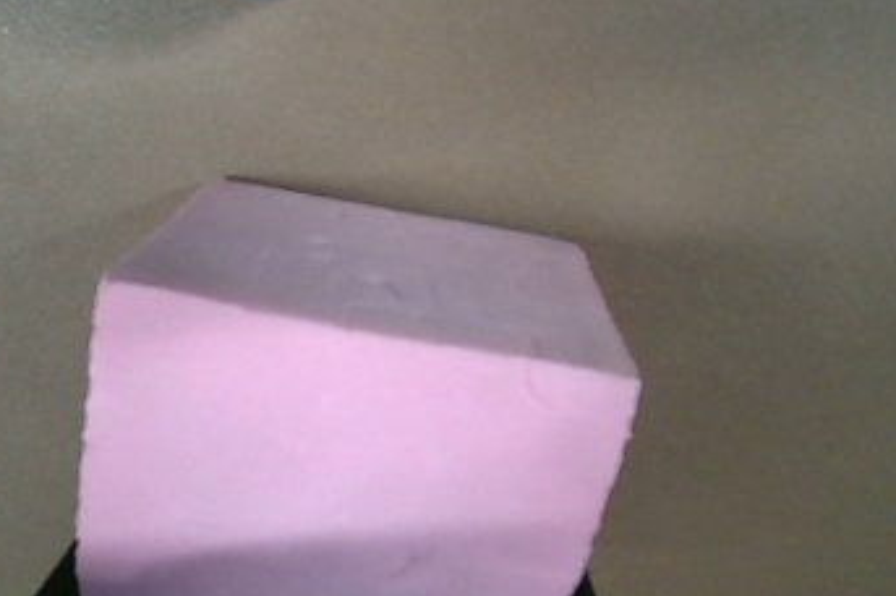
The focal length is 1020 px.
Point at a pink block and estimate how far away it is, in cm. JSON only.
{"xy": [364, 409], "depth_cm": 12.0}
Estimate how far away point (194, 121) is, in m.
0.171
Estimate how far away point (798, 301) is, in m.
0.174
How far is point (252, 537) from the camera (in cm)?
12.4
